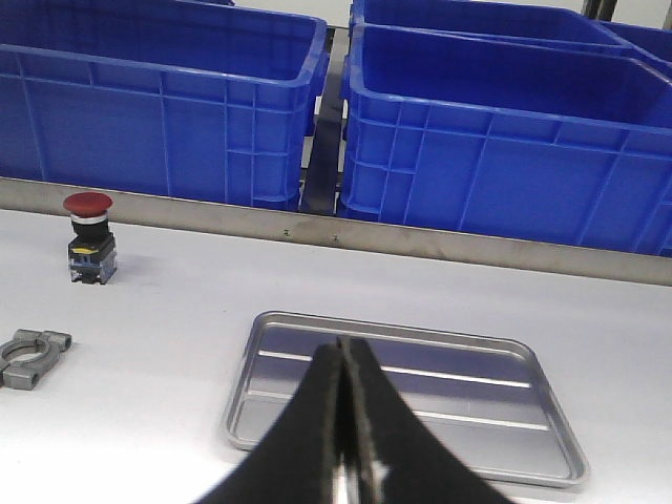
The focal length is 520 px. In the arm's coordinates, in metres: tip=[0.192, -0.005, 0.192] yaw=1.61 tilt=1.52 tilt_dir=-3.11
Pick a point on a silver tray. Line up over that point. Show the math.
Silver tray: at (503, 404)
Going straight down, the gripper lands: below the picture
Gap right in the picture: about 0.138 m
Gap up in the picture: about 0.213 m
Picture right, in the arm's axes = (cos(yaw), sin(yaw)) = (cos(1.61), sin(1.61)) = (-0.039, 0.999)
Picture up, in the arm's axes = (-sin(yaw), cos(yaw)) = (-0.999, -0.039)
Move = gap right * picture right + gap up * picture up = 0.138 * (-0.039, 0.999) + 0.213 * (-0.999, -0.039) = (-0.218, 0.130) m
New position = tip + move = (0.192, -0.005) + (-0.218, 0.130) = (-0.026, 0.125) m
Distance to move = sqrt((-0.218)^2 + 0.130^2) = 0.254 m
Already lined up (within 0.02 m)? 0.254 >= 0.02, so no
